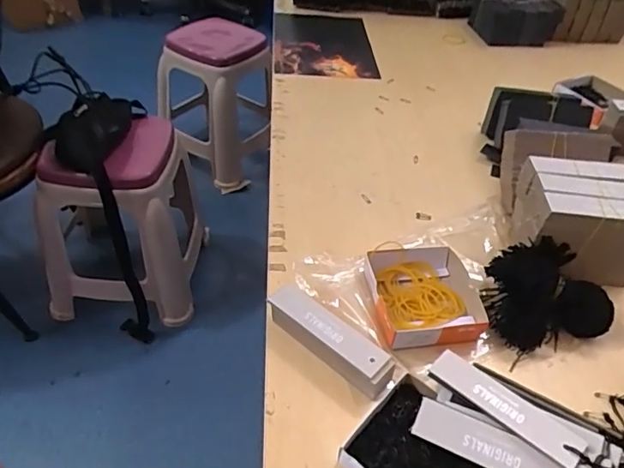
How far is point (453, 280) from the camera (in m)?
0.514
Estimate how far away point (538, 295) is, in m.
0.499
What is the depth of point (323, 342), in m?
0.463
